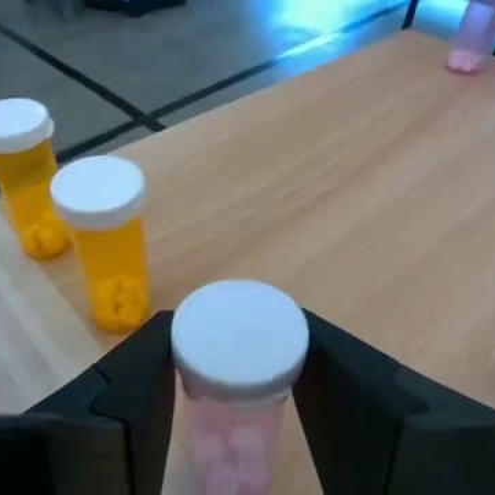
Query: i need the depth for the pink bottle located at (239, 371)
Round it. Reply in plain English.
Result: 8 centimeters.
